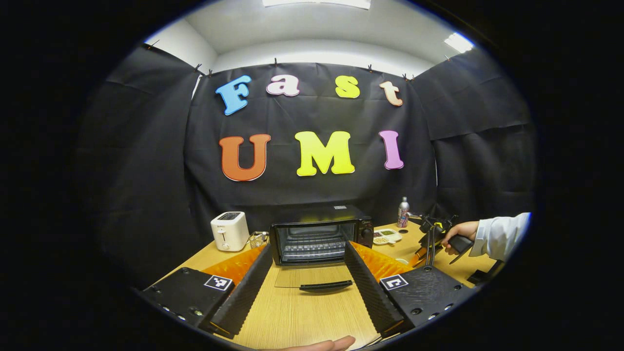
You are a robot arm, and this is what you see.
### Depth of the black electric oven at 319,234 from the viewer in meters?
Maybe 0.617 m.

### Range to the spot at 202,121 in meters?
It's roughly 0.778 m from the lens.

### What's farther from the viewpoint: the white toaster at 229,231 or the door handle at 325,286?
Farther: the white toaster

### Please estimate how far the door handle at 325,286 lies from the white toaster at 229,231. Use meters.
I get 0.416 m.

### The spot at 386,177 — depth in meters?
Somewhere near 0.873 m.

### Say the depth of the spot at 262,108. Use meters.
0.838 m, roughly.

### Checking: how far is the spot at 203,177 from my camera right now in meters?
I'd say 0.783 m.

